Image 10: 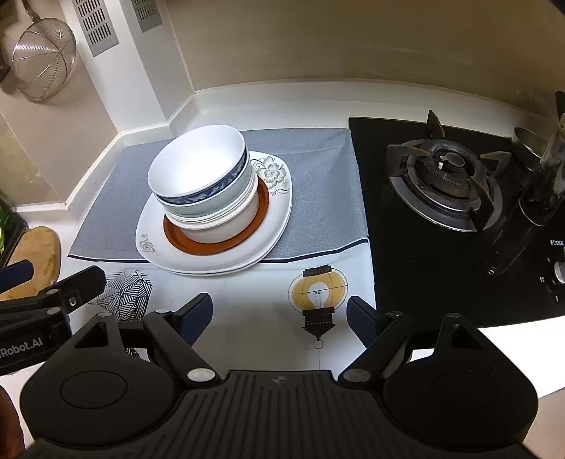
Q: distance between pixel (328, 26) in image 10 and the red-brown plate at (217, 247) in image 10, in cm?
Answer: roughly 47.6 cm
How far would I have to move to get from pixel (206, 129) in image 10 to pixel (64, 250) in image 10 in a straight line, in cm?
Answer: roughly 37.9 cm
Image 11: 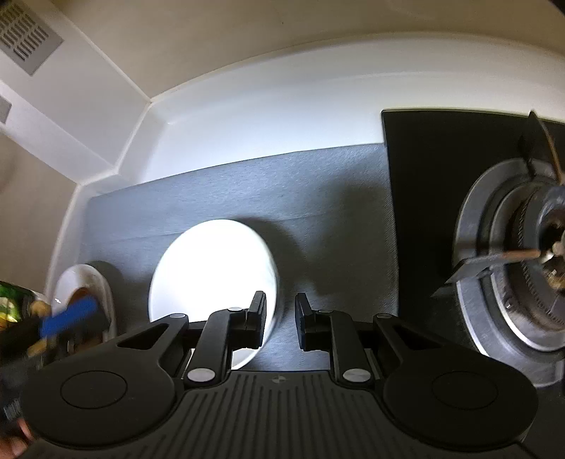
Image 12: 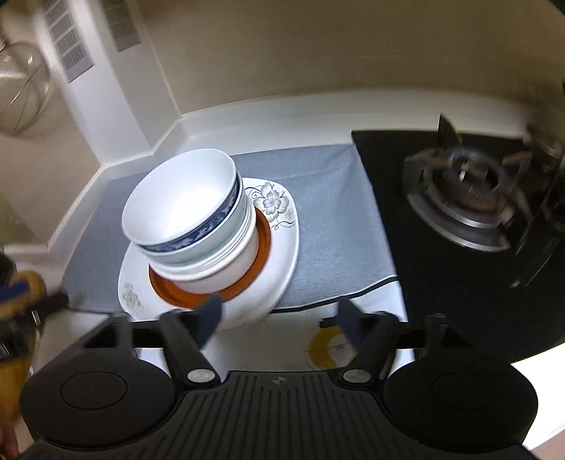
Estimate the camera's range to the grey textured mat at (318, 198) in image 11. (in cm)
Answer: roughly 23.9 cm
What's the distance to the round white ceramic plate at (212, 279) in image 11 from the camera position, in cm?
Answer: roughly 18.6 cm
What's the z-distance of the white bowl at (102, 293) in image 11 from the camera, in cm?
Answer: roughly 27.6 cm
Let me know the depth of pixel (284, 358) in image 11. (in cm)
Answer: roughly 19.8 cm
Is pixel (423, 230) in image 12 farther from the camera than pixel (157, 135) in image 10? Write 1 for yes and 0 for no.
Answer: 0
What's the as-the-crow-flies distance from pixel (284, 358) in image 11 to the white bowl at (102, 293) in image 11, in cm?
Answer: roughly 24.3 cm
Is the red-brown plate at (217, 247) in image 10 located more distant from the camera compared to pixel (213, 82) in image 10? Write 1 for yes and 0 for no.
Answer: 0
